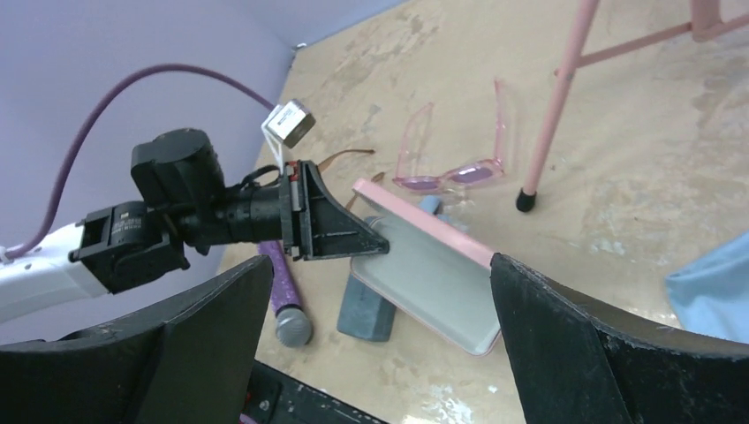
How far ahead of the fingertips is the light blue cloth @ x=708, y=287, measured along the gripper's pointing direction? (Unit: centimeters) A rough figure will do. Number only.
8
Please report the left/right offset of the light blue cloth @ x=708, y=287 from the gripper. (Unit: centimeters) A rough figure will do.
right: 26
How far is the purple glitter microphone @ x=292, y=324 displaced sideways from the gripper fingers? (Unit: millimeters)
left: 124
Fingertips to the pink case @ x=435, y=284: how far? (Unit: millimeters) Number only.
242
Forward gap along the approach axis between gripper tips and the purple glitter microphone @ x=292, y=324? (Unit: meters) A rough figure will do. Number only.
0.18
